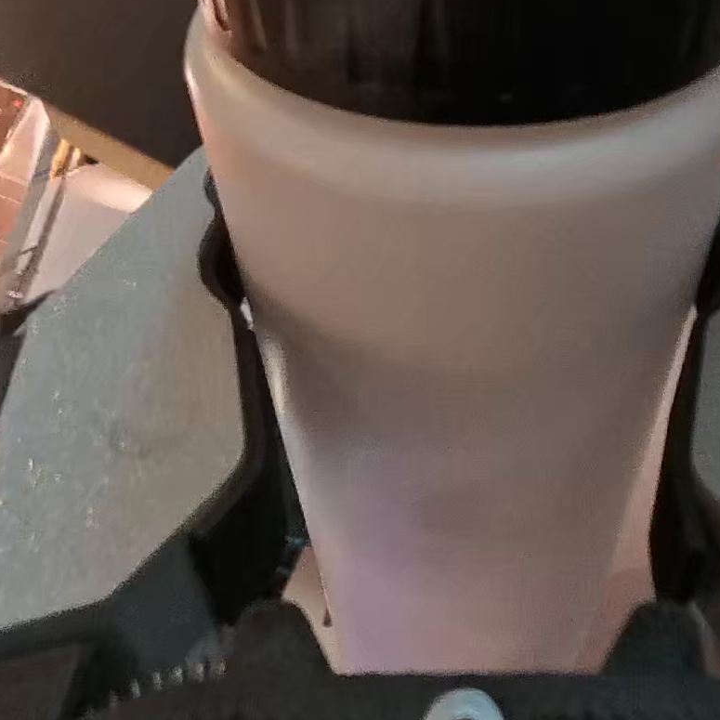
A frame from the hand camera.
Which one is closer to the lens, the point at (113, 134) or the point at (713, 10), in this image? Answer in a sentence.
Pretty sure it's the point at (713, 10).
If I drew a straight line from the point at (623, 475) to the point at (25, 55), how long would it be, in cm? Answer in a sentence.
The distance is about 35.9 centimeters.
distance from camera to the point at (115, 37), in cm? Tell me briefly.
34.0 centimeters, roughly.
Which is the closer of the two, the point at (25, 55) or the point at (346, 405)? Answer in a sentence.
The point at (346, 405) is nearer the lens.
